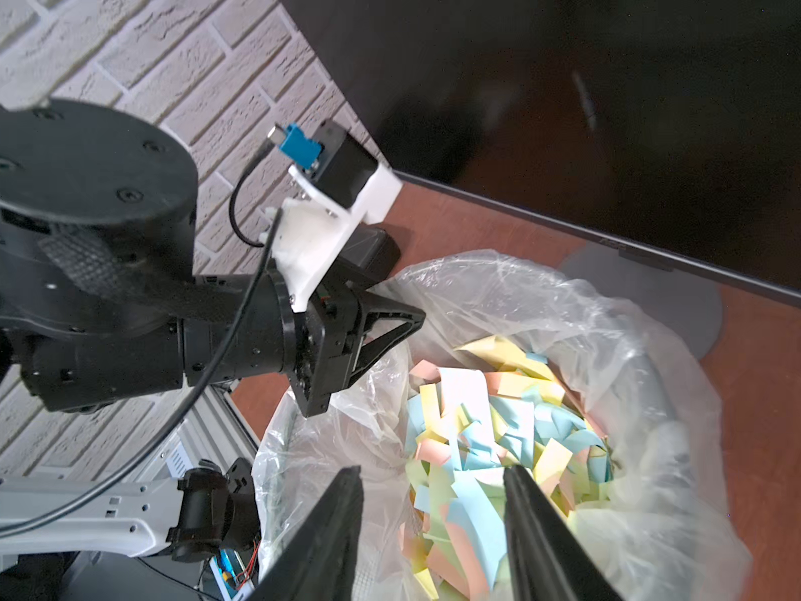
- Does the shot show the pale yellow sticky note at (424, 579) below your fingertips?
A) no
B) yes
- B
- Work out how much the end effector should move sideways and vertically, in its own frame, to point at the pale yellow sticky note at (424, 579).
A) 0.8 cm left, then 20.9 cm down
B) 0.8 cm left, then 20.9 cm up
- A
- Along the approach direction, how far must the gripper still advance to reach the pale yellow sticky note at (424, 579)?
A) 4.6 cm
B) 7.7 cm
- B
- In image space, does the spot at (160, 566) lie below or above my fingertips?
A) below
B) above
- A
